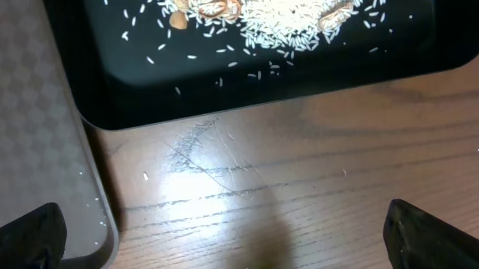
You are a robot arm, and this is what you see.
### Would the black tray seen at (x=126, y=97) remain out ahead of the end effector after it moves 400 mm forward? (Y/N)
N

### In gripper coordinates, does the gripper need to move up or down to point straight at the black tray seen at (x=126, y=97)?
down

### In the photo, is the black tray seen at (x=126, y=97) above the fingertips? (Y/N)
Y

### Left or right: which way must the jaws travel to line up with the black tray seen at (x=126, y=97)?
left

